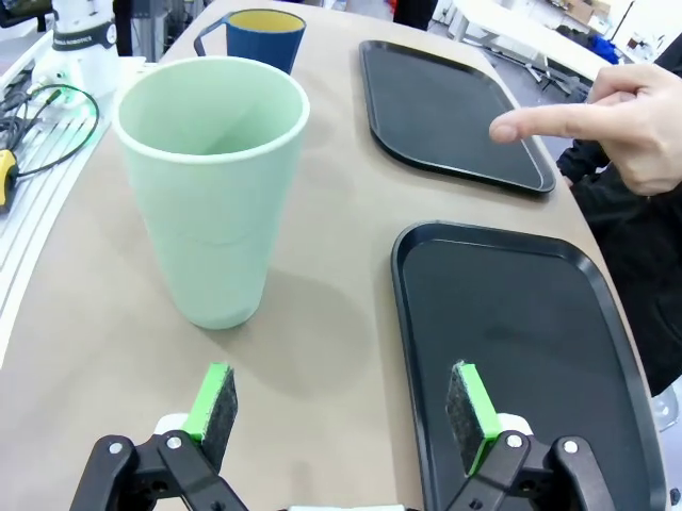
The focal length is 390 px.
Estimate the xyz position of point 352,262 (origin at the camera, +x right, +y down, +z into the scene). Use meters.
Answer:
(0.008, -0.002, 0.318)

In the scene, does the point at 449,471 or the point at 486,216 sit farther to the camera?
the point at 486,216

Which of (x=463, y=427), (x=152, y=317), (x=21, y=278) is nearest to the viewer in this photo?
(x=463, y=427)

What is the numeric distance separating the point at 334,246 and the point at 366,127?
0.193m

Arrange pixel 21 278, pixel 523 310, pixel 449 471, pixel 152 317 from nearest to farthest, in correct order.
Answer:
pixel 449 471
pixel 152 317
pixel 523 310
pixel 21 278

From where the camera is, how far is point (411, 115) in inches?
18.74

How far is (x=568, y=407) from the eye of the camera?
27.7 cm

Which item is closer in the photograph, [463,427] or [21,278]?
[463,427]

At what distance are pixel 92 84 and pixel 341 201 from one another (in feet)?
1.819

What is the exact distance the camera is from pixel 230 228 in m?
0.166

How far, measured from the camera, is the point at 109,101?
567 millimetres

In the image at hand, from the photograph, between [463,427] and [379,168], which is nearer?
[463,427]

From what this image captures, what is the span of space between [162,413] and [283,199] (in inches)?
6.18

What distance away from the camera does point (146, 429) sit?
0.677 feet

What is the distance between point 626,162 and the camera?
178mm

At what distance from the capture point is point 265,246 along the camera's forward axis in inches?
8.06

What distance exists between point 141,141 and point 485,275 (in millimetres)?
299

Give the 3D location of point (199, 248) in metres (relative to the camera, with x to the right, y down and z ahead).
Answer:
(-0.067, -0.008, 0.173)

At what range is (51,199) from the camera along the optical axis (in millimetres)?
441

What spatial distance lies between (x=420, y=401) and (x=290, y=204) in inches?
7.89

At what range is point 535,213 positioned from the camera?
1.383ft

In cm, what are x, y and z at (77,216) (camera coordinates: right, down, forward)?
(-23.4, -4.3, 28.0)

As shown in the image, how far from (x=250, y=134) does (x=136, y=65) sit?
670 millimetres
